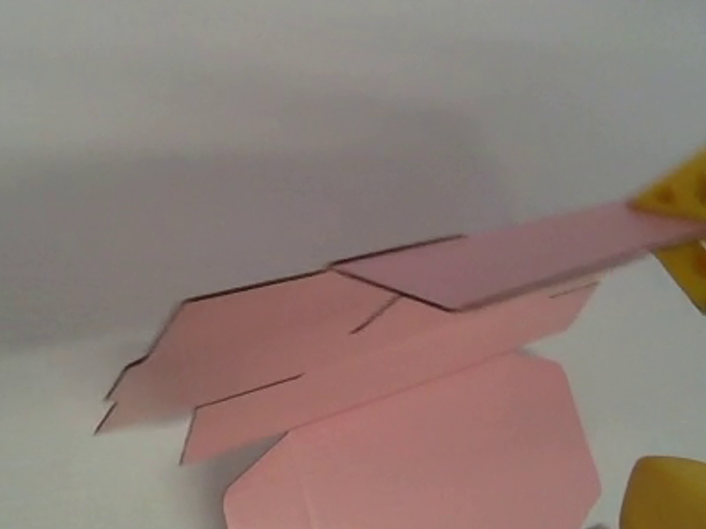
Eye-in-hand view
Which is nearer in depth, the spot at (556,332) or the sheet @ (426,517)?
The sheet @ (426,517)
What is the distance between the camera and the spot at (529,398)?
0.389 meters
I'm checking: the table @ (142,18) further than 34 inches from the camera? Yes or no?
No
